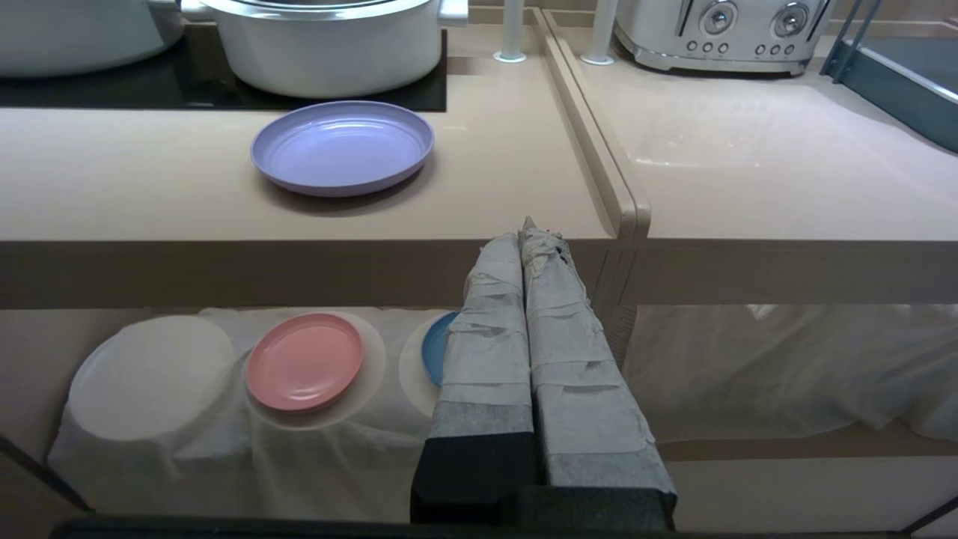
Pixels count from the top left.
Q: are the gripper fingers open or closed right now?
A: closed, or very nearly
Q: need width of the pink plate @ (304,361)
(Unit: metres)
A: The pink plate @ (304,361) is roughly 0.196 m across.
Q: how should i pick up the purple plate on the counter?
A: grip it by the raised rim and keep it level as you lift.
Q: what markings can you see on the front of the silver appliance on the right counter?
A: it has two round dials with rows of small round buttons below them.
